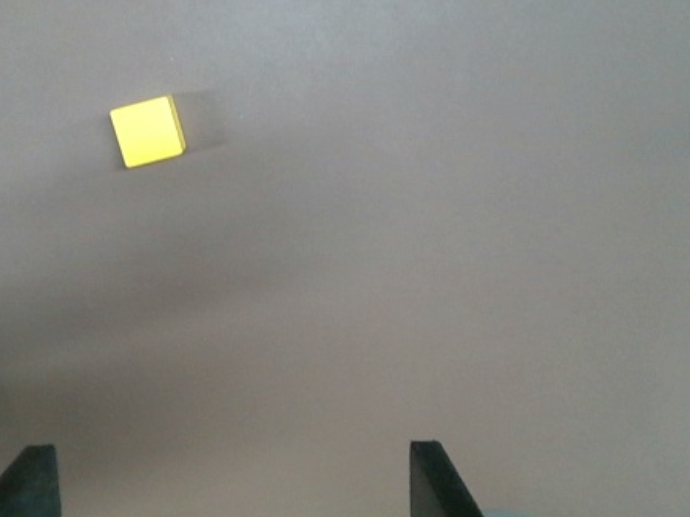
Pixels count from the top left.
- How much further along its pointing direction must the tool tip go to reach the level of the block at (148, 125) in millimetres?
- 362 mm
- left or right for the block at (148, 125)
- Left
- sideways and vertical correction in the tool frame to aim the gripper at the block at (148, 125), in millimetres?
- 92 mm to the left, then 112 mm up
